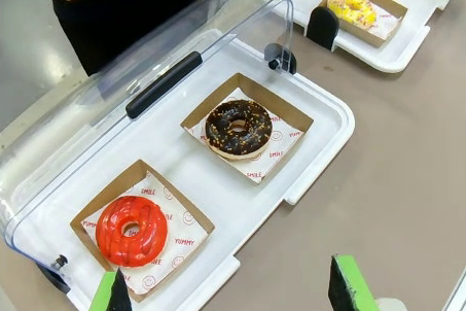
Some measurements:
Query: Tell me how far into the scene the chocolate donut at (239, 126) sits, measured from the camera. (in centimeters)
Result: 51.4 centimeters.
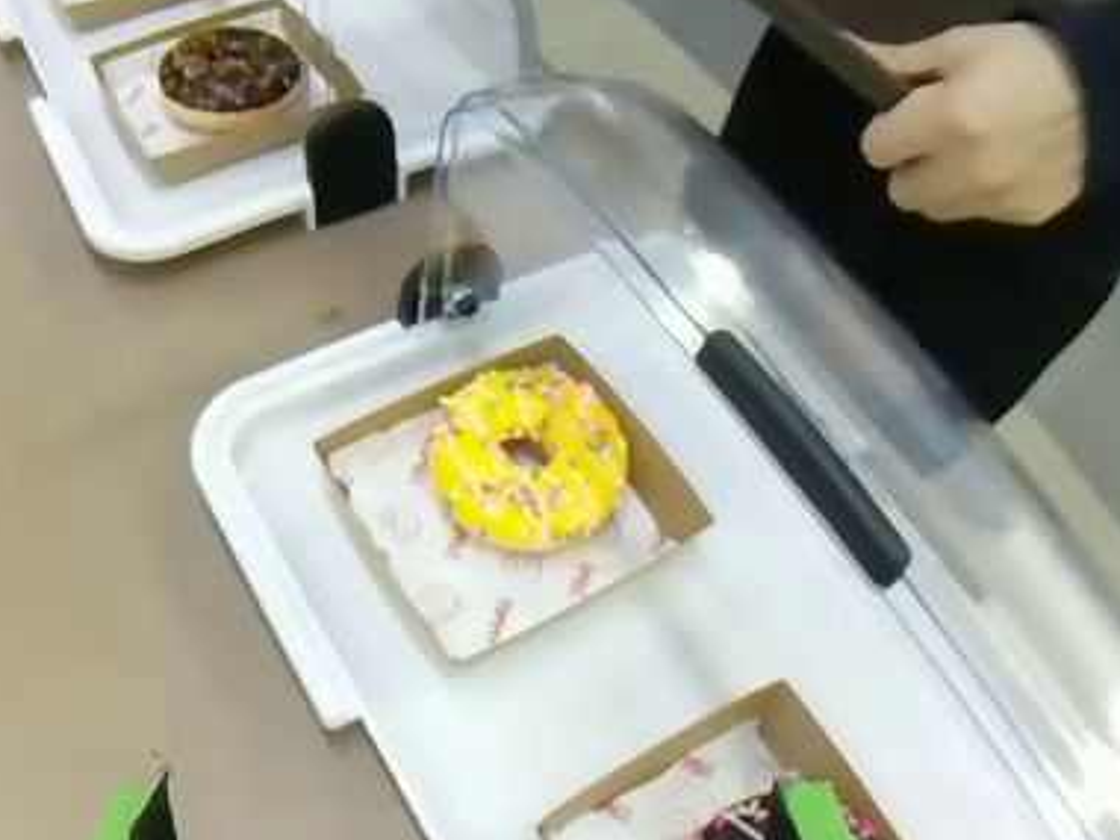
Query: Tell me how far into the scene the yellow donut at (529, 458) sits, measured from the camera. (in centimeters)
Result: 51.0 centimeters.
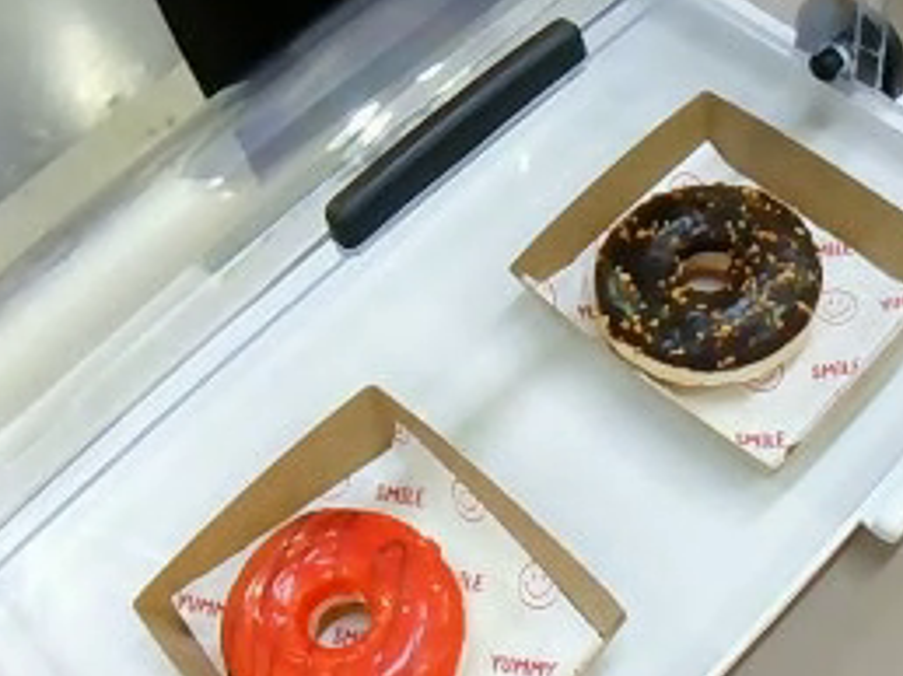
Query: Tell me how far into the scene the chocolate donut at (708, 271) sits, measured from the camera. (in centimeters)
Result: 51.5 centimeters.
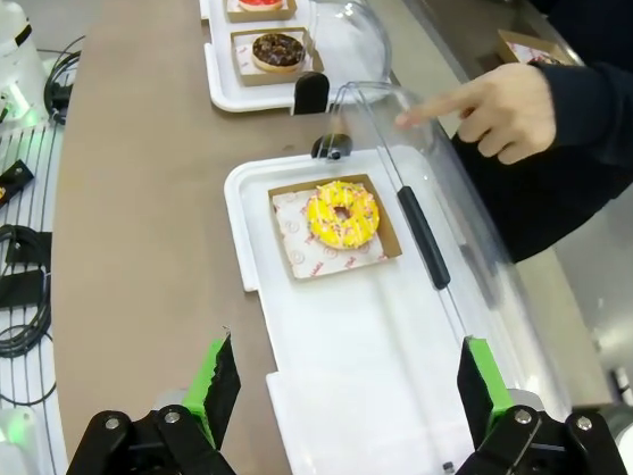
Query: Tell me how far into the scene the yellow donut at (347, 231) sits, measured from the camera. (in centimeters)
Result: 51.7 centimeters.
